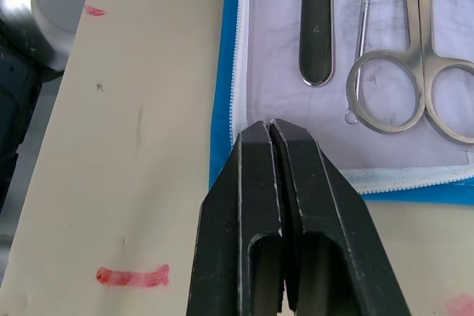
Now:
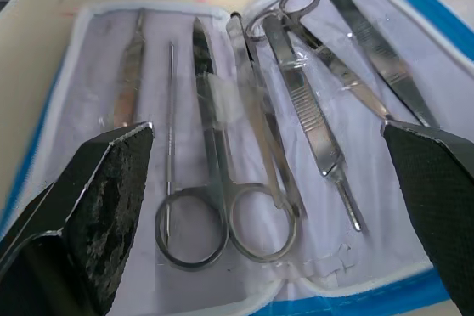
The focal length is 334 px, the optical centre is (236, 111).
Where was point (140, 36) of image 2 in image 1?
out of view
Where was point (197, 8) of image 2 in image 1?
out of view
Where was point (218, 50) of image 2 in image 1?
out of view
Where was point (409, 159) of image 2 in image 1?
on the gripper
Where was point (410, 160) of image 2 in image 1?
on the gripper
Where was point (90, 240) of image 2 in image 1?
on the gripper
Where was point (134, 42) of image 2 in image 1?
out of view
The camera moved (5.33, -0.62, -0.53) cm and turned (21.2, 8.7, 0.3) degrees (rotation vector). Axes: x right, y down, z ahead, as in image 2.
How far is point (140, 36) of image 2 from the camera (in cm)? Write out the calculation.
Same point in image 1: out of view, so can't triangulate
Depth by eye ≈ 19.3 cm
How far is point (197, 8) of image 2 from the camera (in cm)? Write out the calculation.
Same point in image 1: out of view, so can't triangulate
Depth by eye ≈ 21.3 cm
